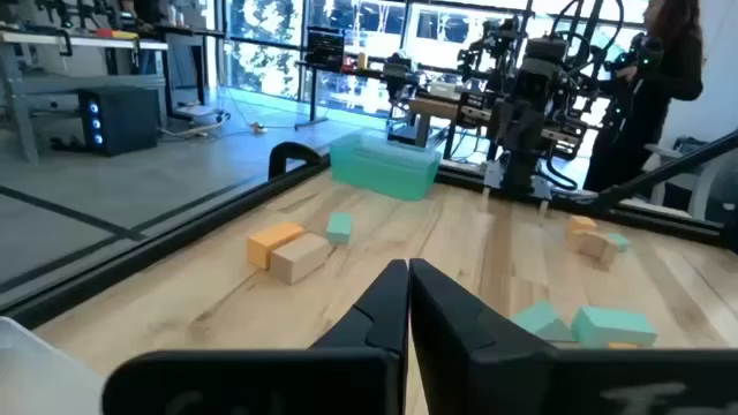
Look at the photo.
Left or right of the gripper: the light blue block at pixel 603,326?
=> Easy: right.
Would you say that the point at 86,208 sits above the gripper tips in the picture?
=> Yes.
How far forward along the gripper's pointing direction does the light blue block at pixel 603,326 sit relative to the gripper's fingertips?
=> The light blue block at pixel 603,326: 188 mm.
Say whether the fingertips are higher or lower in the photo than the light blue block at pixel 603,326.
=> The fingertips are higher in the photo.
